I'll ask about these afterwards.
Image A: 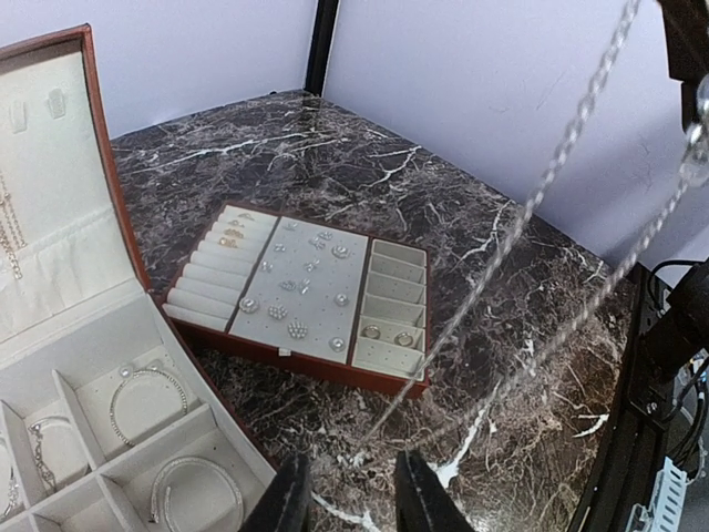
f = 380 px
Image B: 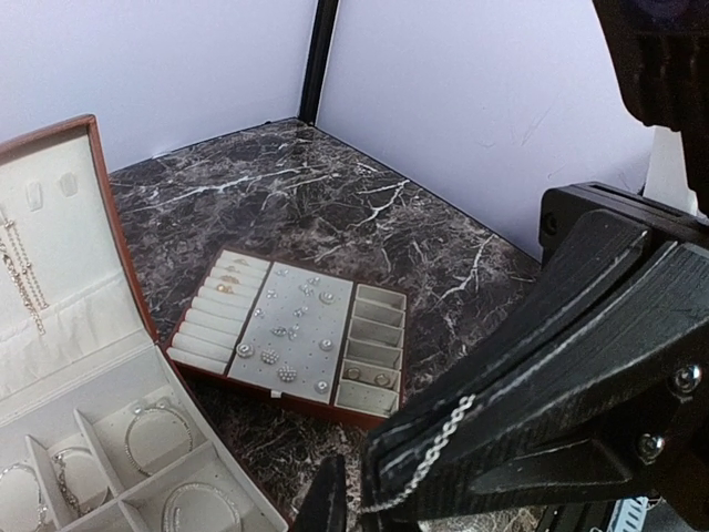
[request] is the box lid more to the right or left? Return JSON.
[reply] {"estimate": "left"}
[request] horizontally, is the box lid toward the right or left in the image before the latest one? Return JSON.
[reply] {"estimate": "left"}
